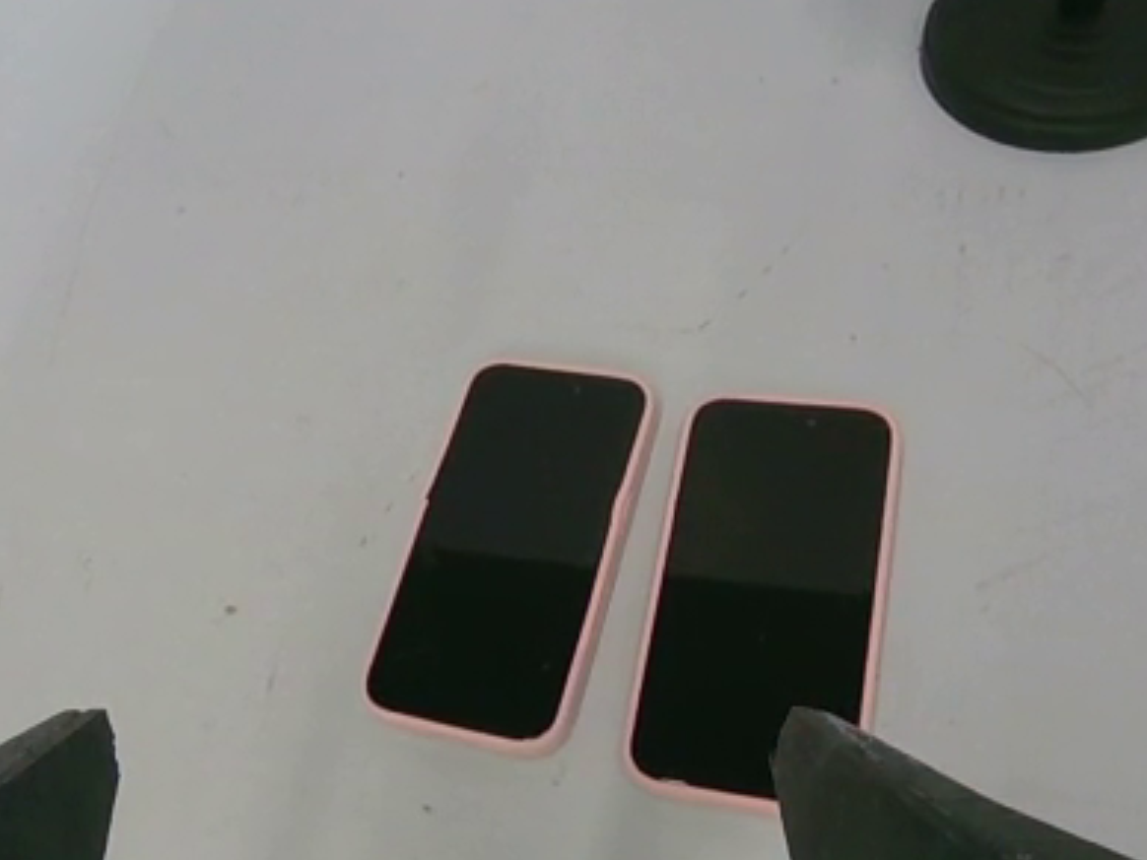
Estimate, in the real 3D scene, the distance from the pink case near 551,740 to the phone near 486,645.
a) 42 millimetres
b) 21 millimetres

a

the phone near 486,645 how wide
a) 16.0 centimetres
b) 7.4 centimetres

b

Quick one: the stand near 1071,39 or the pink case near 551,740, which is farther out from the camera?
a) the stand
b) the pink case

a

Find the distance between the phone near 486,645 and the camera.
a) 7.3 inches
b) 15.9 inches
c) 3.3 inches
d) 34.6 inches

b

